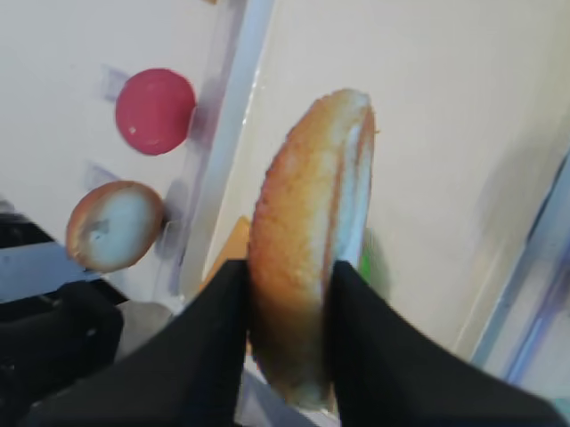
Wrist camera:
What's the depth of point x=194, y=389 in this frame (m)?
0.062 metres

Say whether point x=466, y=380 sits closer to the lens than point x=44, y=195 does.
yep

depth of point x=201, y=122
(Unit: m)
0.405 metres

